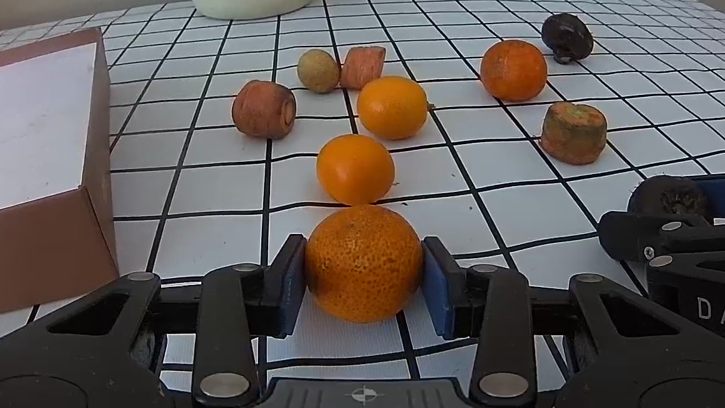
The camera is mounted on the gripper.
will need to grip the brown fruit located at 264,108, how wide is it
Give it in cm. Leave out the unit.
Answer: 3.4
I want to know how far the brown box located at 30,157 is from the brown fruit located at 264,108. Give it in cm. Leave out the unit.
Answer: 14.8
Which object has the greater depth, the brown box located at 30,157 or the dark fruit located at 564,33?
Answer: dark fruit
Tell me how far into the scene the brown fruit located at 264,108 sits, measured from the camera. Give it in cm. Leave out the unit.
Answer: 24.0
